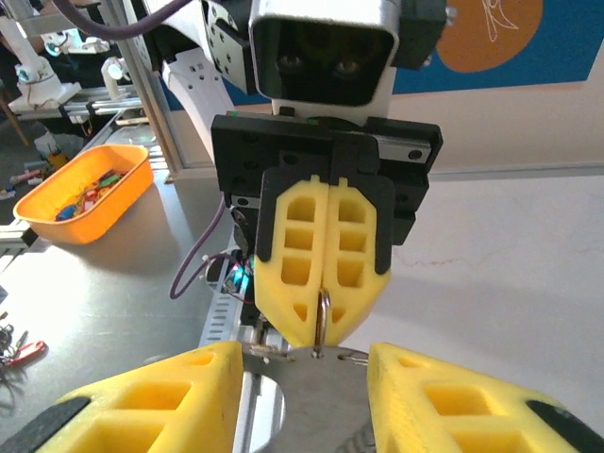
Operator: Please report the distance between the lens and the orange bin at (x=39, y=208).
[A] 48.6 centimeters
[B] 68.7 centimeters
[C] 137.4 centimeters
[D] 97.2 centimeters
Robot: B
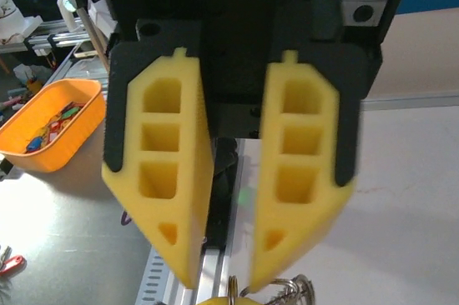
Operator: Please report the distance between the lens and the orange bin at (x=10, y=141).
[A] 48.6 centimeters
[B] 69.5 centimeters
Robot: B
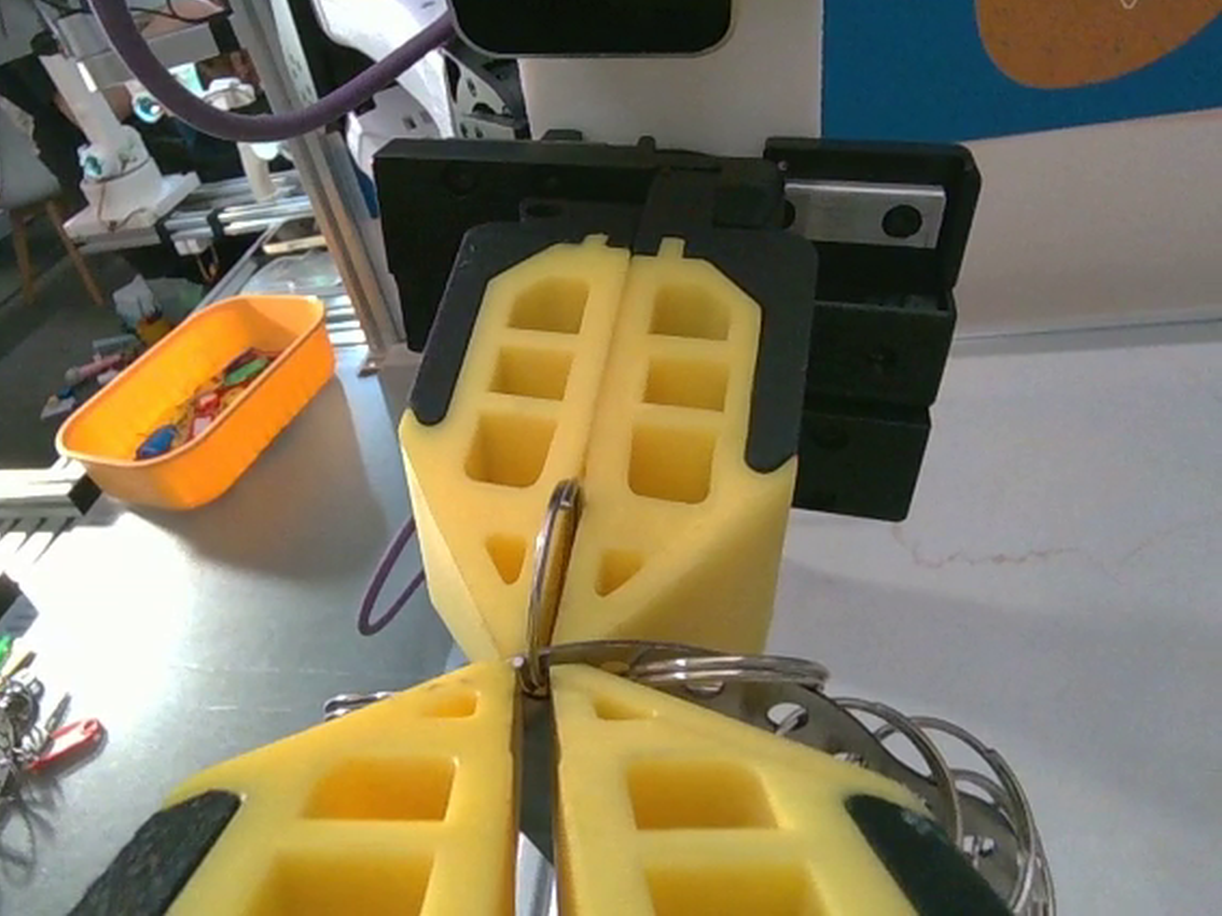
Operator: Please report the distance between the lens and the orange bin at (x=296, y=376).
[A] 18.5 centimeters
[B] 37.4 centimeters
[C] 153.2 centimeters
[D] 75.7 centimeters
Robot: D
